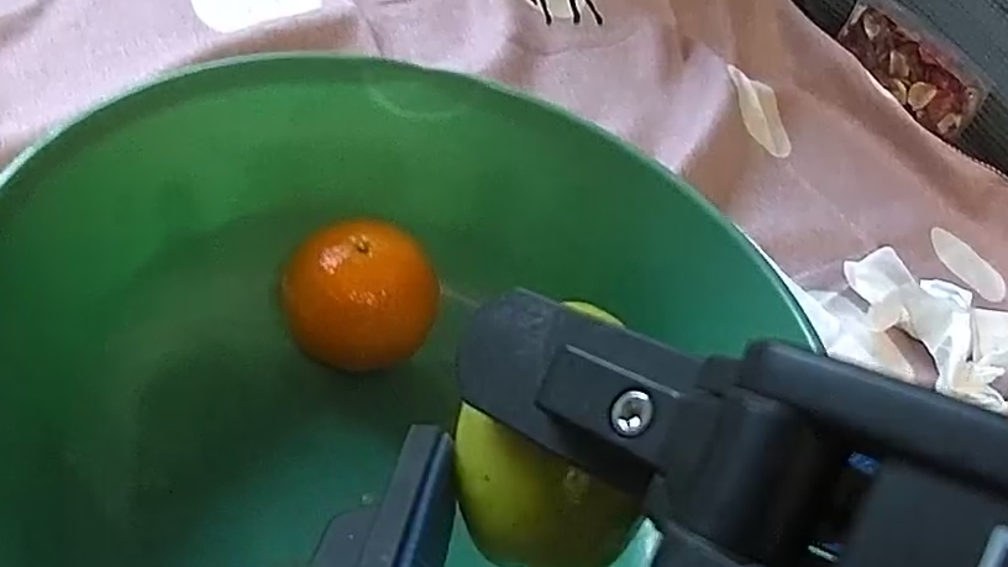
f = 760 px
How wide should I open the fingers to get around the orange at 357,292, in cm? Around 4.4 cm.
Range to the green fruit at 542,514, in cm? Around 10.4 cm.
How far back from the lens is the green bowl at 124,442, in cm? Around 16.9 cm.
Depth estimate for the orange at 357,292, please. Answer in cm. Around 20.1 cm.
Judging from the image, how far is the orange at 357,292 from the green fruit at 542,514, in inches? Around 4.5 in.
